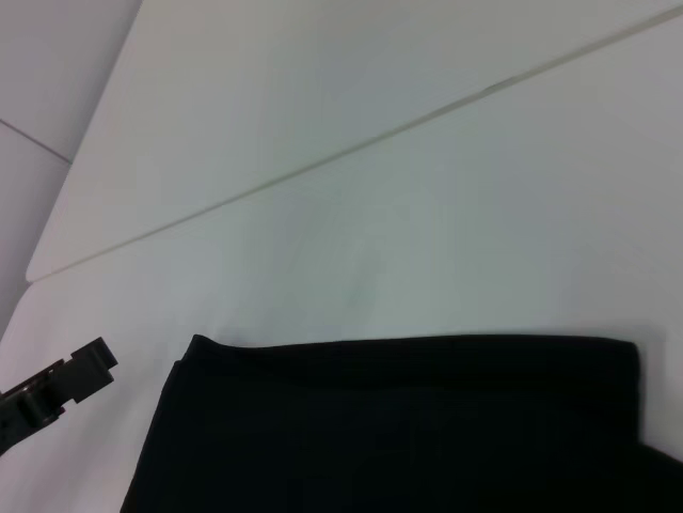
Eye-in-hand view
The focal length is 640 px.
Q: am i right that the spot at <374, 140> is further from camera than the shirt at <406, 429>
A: yes
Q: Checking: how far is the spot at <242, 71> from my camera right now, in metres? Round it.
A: 0.58 metres
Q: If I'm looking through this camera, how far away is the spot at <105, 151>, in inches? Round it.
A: 29 inches
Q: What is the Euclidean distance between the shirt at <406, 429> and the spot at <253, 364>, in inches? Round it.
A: 5 inches
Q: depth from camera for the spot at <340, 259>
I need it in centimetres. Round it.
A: 36 centimetres
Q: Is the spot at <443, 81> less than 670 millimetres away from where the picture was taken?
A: yes
